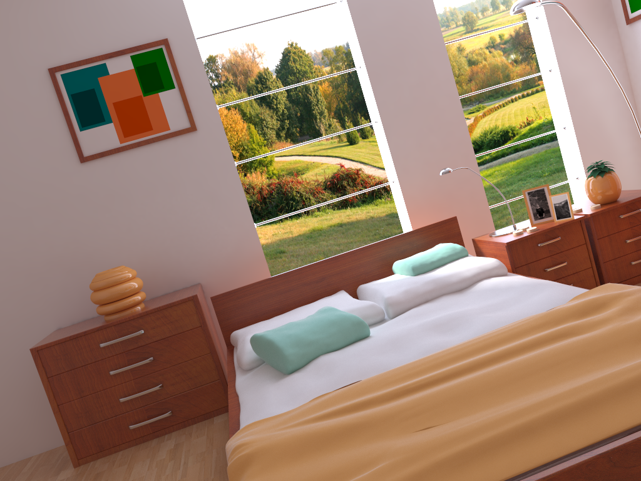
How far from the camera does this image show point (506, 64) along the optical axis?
5.21m

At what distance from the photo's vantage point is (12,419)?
9.87ft

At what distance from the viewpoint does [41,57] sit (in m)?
2.93

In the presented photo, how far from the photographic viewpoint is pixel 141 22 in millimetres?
3010

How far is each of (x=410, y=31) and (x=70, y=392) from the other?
2.69 meters

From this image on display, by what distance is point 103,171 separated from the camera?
119 inches

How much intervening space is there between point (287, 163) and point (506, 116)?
213cm

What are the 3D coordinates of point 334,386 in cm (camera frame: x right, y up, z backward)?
(5, -49, -188)

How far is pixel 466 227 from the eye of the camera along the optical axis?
134 inches

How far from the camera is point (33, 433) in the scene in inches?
119

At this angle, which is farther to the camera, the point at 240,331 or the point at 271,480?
the point at 240,331

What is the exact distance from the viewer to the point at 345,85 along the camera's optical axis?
17.4ft

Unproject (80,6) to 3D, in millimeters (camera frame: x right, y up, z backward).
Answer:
(-1276, 1243, -2951)

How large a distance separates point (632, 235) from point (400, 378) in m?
1.82

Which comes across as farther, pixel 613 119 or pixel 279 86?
pixel 279 86

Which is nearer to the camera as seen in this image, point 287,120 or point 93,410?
point 93,410

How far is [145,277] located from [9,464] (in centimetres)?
125

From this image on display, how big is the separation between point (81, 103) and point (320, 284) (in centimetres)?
161

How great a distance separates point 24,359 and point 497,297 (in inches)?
97.4

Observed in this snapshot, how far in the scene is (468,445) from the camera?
1220 millimetres

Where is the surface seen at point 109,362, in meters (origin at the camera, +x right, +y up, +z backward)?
(-1.02, -0.59, -2.69)

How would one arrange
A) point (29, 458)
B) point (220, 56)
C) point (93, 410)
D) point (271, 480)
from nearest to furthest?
point (271, 480) → point (93, 410) → point (29, 458) → point (220, 56)

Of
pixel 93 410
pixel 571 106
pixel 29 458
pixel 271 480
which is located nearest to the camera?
pixel 271 480
